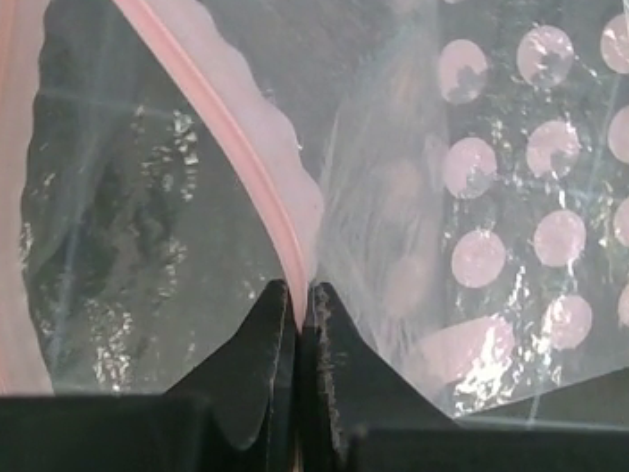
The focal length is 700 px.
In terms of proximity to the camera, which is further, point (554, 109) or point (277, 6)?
point (554, 109)

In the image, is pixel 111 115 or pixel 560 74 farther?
pixel 560 74

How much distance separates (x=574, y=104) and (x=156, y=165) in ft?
0.585

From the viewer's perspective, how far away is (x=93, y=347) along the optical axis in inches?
10.49

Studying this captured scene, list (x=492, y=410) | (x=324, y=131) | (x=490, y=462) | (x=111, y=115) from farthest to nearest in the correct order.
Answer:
1. (x=492, y=410)
2. (x=324, y=131)
3. (x=111, y=115)
4. (x=490, y=462)

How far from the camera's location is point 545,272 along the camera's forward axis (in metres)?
0.311

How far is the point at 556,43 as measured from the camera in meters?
0.292

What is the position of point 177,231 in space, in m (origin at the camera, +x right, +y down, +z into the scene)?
(-0.052, -0.002, 0.267)

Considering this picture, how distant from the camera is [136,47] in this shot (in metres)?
0.247

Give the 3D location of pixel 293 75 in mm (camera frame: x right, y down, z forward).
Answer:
(-8, -62, 267)

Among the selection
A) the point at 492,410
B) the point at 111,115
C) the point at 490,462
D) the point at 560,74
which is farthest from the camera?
the point at 492,410

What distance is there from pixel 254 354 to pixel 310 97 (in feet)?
0.604

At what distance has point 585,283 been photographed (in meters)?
0.318

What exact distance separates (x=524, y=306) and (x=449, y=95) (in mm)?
100

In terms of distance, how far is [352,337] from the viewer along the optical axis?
0.364ft

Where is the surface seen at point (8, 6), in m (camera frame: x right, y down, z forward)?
(-0.105, -0.079, 0.235)

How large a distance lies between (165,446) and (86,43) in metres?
0.234

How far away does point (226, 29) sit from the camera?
25.7cm

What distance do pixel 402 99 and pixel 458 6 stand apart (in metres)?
0.044

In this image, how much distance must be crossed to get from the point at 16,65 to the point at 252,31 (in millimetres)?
85

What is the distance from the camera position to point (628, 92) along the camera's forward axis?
0.305m

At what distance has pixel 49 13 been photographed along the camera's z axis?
23.9 centimetres

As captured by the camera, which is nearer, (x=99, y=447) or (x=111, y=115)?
(x=99, y=447)
